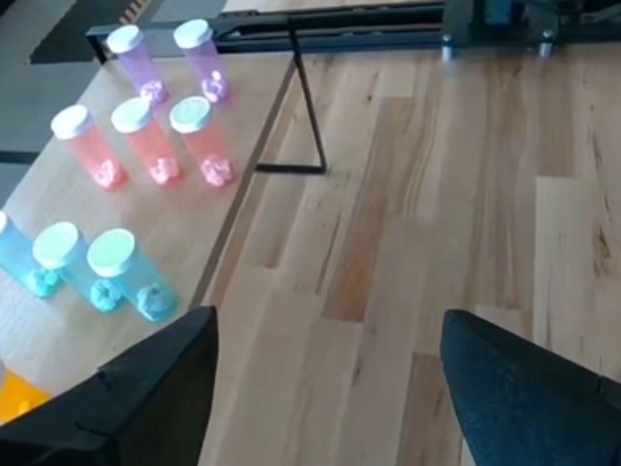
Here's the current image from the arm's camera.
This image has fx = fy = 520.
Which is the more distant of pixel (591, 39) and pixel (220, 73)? pixel (591, 39)
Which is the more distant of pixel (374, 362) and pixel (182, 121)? pixel (374, 362)
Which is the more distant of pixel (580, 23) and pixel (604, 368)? pixel (580, 23)
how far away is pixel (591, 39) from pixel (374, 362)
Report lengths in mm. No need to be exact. 442 mm
